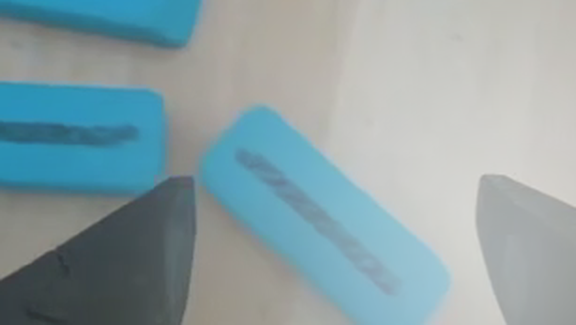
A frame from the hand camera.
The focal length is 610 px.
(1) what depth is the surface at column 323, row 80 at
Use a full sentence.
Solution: Along the camera's viewing axis, the surface at column 323, row 80 is 141 mm out.
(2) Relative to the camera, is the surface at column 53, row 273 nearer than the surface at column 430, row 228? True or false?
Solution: True.
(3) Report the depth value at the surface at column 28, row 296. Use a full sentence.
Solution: The camera's distance to the surface at column 28, row 296 comes out to 65 mm.
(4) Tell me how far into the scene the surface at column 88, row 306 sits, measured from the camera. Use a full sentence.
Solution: From where the picture was taken, the surface at column 88, row 306 is about 64 mm away.
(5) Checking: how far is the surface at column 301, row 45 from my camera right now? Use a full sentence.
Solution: From where the picture was taken, the surface at column 301, row 45 is about 143 mm away.
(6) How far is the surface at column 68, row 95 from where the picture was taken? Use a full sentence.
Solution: Relative to the camera, the surface at column 68, row 95 sits at a depth of 126 mm.
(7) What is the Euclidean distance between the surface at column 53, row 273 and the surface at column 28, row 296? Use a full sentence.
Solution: A straight line from the surface at column 53, row 273 to the surface at column 28, row 296 would be 6 mm long.
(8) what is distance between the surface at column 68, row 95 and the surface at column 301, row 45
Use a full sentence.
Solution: As the crow flies, the surface at column 68, row 95 to the surface at column 301, row 45 is 54 mm.
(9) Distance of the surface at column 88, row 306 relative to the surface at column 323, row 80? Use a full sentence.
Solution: The surface at column 323, row 80 and the surface at column 88, row 306 are 89 mm apart.
